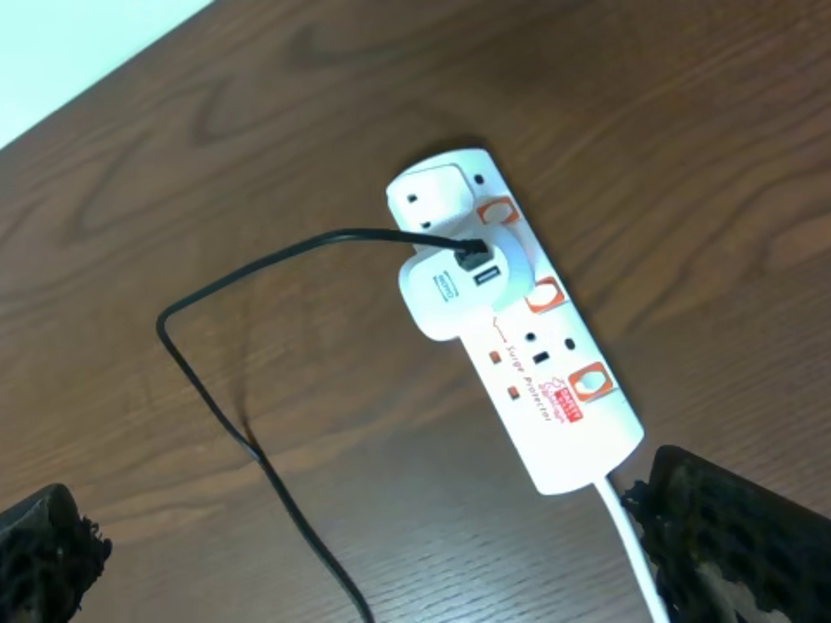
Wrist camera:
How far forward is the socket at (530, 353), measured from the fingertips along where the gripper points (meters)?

0.206

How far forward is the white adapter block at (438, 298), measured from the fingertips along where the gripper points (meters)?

0.208

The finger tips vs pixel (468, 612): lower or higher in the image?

higher

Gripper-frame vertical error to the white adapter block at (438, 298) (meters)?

down by 0.050

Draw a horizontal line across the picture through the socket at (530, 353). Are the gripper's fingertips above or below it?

below

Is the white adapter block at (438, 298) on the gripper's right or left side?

right

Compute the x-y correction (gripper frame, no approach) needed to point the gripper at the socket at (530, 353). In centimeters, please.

right by 10.4 / down by 8.3

